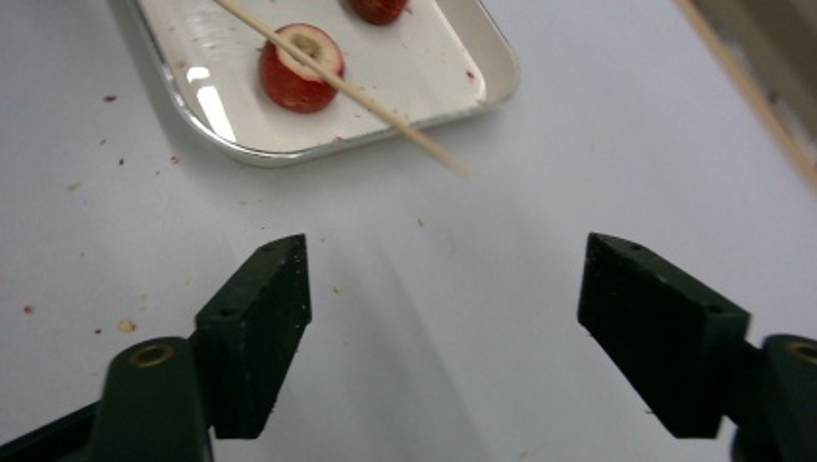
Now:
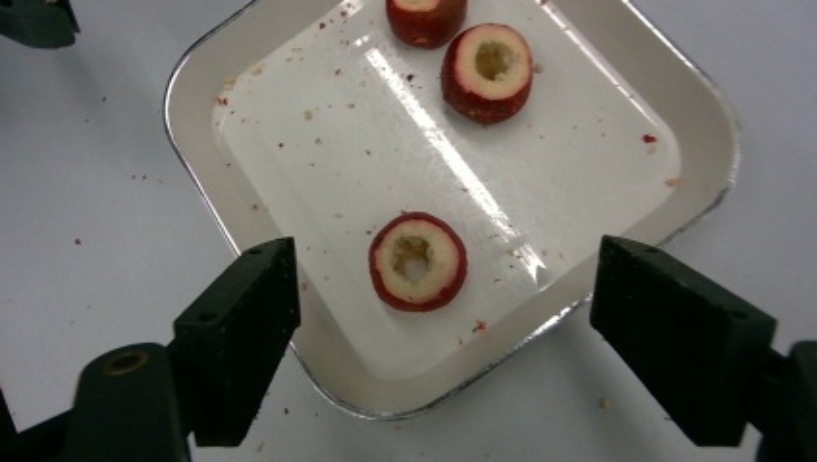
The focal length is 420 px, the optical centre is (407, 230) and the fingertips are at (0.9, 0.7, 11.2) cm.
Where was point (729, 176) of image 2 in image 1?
[513, 88]
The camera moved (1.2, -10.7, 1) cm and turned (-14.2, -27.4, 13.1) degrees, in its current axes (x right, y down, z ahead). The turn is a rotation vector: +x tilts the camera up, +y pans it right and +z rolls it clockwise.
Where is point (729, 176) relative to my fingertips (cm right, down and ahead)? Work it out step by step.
In image 1: (513, 88)
Lens distortion: small
Without the rotation = (513, 88) rotated by (14.2, 27.4, -13.1) degrees = (748, -171)
Shift in y = -171 - 176 = -347 px
Pixels from centre = -171 - 230 = -401 px
Depth = (focal length * move down - pixels from centre * move ahead) / shift = (420 * (-10.7) - (-401) * 1) / (-347) = (-4494 - (-401)) / (-347) = -4093 / (-347) = 11.8 cm
Right of the camera = (x - centre x) * depth / focal length = (729 - 407) * 11.8 / 420 = 9.0 cm
Down from the camera = (y - centre y) * depth / focal length = (176 - 230) * 11.8 / 420 = -1.5 cm
From the fingertips = (right, down, depth) - fingertips = (9.0, -1.5, 11.8) - (0.9, 0.7, 11.2) = (8.1, -2.2, 0.6) cm
If I closed now, would that point be between the fingertips? no
